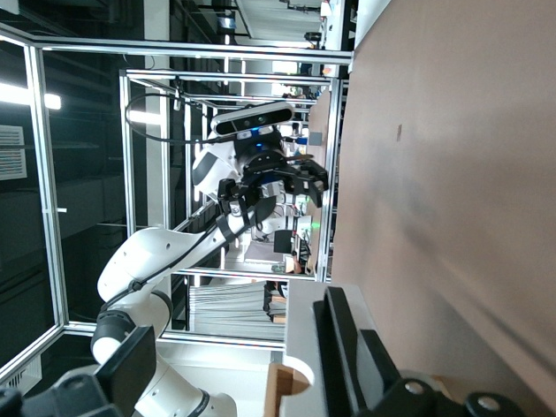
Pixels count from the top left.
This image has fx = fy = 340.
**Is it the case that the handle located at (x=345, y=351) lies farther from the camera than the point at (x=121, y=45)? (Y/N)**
N

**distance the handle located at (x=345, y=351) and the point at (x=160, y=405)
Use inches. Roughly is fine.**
25

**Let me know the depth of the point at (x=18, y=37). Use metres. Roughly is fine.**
1.19

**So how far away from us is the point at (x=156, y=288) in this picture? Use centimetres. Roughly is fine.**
70

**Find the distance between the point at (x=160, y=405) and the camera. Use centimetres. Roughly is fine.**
70

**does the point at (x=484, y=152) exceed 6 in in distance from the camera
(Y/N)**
Y

